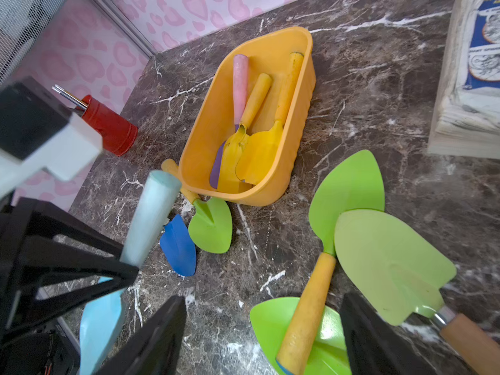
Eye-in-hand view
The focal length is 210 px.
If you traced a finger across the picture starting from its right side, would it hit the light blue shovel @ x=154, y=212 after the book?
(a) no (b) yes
b

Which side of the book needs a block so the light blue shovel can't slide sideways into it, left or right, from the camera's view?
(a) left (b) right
a

